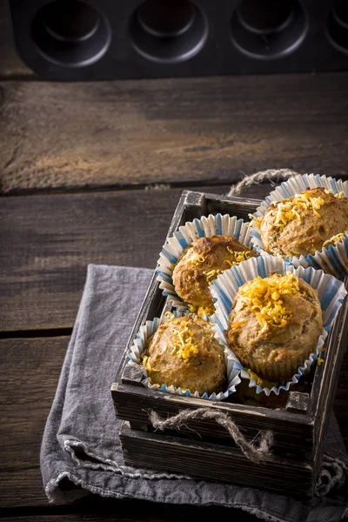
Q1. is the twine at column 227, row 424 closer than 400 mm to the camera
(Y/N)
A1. N.

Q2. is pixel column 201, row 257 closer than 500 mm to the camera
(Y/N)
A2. N.

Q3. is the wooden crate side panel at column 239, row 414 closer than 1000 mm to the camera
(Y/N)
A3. Y.

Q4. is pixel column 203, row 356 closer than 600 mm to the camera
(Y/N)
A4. N.

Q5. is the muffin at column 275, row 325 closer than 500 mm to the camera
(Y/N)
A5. N.

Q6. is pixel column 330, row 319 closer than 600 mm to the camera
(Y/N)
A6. N.

